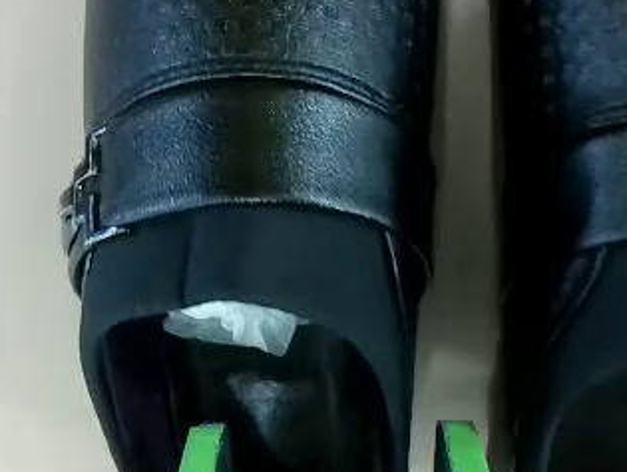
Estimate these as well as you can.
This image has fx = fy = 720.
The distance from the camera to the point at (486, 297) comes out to 22.0 cm.
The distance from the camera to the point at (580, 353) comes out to 12.5 cm.
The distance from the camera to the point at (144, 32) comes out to 13.4 cm.
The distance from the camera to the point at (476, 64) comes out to 19.5 cm.
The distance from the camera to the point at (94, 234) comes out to 13.3 cm.
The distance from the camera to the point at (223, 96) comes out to 12.6 cm.
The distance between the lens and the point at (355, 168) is 12.6 cm.
